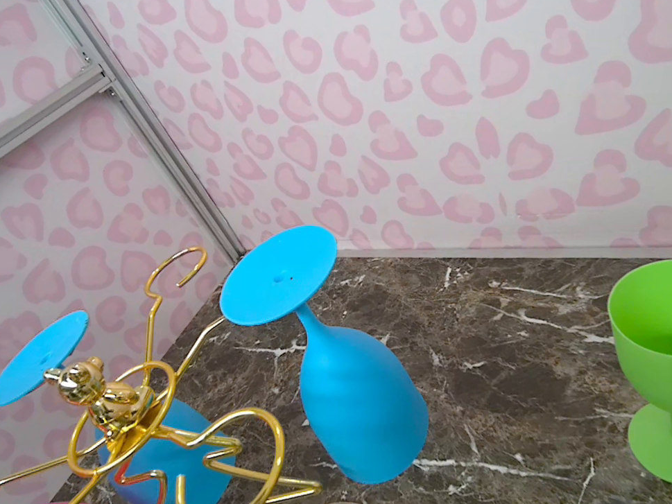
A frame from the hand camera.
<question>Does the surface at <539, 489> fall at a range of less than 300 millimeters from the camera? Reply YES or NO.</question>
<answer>NO</answer>
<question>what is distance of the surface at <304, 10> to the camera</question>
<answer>Estimated at 60.1 centimeters.</answer>
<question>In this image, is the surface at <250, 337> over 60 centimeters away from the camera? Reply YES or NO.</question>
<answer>YES</answer>
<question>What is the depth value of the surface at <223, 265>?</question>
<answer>It's 102.5 centimeters away.</answer>
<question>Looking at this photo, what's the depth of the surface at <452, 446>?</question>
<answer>The surface at <452, 446> sits about 47.7 centimeters away.</answer>
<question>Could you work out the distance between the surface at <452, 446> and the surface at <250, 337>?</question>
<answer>My estimate is 39.7 centimeters.</answer>
